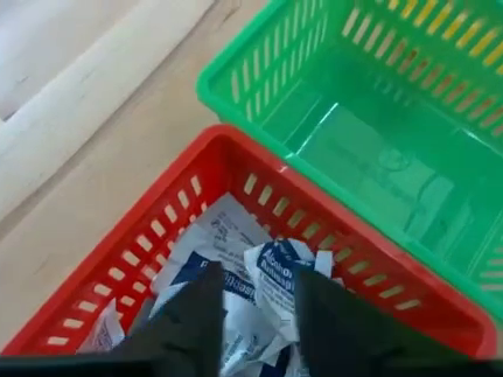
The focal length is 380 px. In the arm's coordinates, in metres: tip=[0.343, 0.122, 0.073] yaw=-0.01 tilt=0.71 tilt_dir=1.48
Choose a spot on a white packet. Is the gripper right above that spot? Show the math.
White packet: pixel (106, 333)
Spot straight below the gripper: (258, 286)
Error right in the picture ≈ -0.052 m
Error up in the picture ≈ -0.014 m
Picture right, in the arm's axes = (cos(yaw), sin(yaw)) = (cos(-0.01), sin(-0.01)) = (1.000, -0.010)
Picture up, in the arm's axes = (-sin(yaw), cos(yaw)) = (0.010, 1.000)
Move = error right · picture right + error up · picture up = -0.052 · (1.000, -0.010) + (-0.014) · (0.010, 1.000) = (-0.052, -0.013) m
Goal = tip + move = (0.343, 0.122) + (-0.052, -0.013) = (0.291, 0.109) m
Length of the move = √((-0.052)² + (-0.013)²) = 0.054 m
Lined up (within 0.02 m)? 0.054 ≥ 0.02, so no
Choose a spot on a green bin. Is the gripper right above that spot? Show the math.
Green bin: pixel (420, 99)
Spot straight below the gripper: (258, 286)
Error right in the picture ≈ 0.094 m
Error up in the picture ≈ 0.104 m
Picture right, in the arm's axes = (cos(yaw), sin(yaw)) = (cos(-0.01), sin(-0.01)) = (1.000, -0.010)
Picture up, in the arm's axes = (-sin(yaw), cos(yaw)) = (0.010, 1.000)
Move = error right · picture right + error up · picture up = 0.094 · (1.000, -0.010) + 0.104 · (0.010, 1.000) = (0.095, 0.103) m
Goal = tip + move = (0.343, 0.122) + (0.095, 0.103) = (0.438, 0.225) m
Length of the move = √(0.095² + 0.103²) = 0.140 m
Lined up (within 0.02 m)? 0.140 ≥ 0.02, so no
